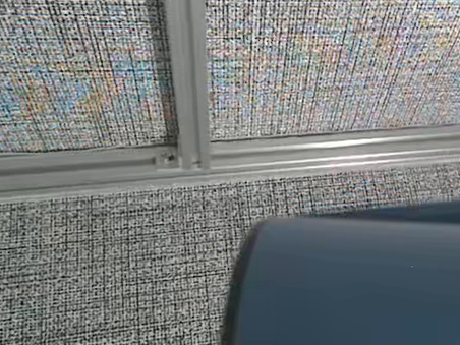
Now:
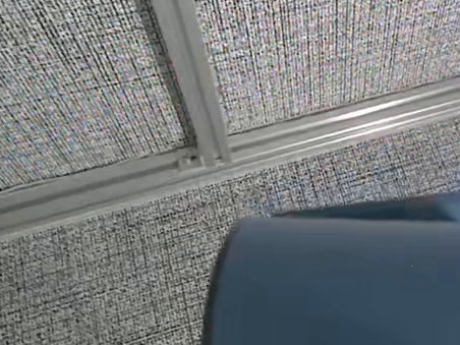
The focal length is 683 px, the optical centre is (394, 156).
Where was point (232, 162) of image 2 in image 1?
[209, 169]
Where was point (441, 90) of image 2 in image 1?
[428, 135]
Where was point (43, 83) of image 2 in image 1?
[34, 57]
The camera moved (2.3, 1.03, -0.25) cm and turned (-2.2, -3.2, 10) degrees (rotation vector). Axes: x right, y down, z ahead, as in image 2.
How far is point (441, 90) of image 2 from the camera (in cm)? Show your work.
In image 1: (428, 135)
Lens distortion: small
Corrected for the turn = (428, 135) rotated by (2.2, 3.2, -10) degrees = (460, 100)
Shift in x = 460 - 441 = 19 px
Pixels from centre = 460 - 394 = 66 px
Depth = (focal length * move right - pixels from centre * move ahead) / shift = (683 * 2.3 - 66 * (-0.25)) / 19 = (1570.9 - (-16.5)) / 19 = 1587.4 / 19 = 83.5 cm
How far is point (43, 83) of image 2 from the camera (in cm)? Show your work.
In image 1: (34, 57)
Lens distortion: small, but non-square pixels can throw off triangulation
Estimated depth ≈ 62.0 cm
